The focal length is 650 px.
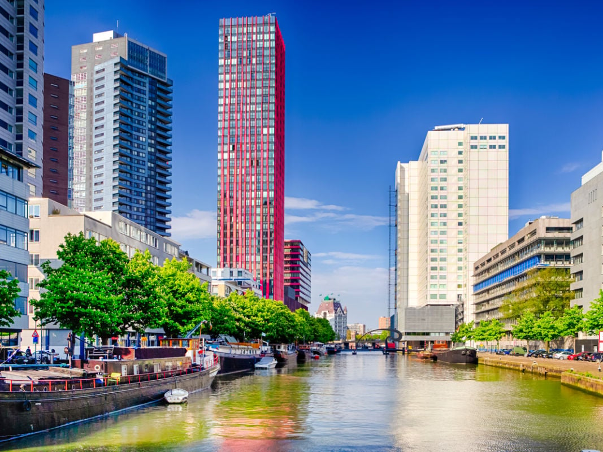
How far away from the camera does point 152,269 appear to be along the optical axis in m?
78.0

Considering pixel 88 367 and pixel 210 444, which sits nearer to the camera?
pixel 210 444

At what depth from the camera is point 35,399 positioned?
40.6 metres

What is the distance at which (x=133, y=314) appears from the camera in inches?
2844

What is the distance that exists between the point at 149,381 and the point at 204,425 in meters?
13.3

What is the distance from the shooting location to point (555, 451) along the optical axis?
126 feet

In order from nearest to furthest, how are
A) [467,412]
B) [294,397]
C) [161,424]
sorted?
[161,424]
[467,412]
[294,397]

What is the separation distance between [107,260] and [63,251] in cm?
448

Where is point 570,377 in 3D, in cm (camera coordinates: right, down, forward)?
(3115, 1751, 7484)

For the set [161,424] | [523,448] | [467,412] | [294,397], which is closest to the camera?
[523,448]

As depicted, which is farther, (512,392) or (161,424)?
(512,392)

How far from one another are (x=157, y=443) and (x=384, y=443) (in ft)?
45.9

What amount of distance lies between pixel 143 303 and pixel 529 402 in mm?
41582

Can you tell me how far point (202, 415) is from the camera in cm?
5195

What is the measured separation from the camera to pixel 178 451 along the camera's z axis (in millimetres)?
37347

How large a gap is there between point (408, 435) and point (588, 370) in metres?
44.4

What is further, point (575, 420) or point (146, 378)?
point (146, 378)

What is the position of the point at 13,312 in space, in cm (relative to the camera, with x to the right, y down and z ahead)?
(-2331, 702, 5269)

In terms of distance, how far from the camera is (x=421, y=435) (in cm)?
4418

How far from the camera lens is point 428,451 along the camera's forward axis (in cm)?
3853

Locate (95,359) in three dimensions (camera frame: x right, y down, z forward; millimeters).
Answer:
(-18358, 11881, 58077)

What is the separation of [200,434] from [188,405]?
651 inches

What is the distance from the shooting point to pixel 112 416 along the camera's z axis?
49289 mm
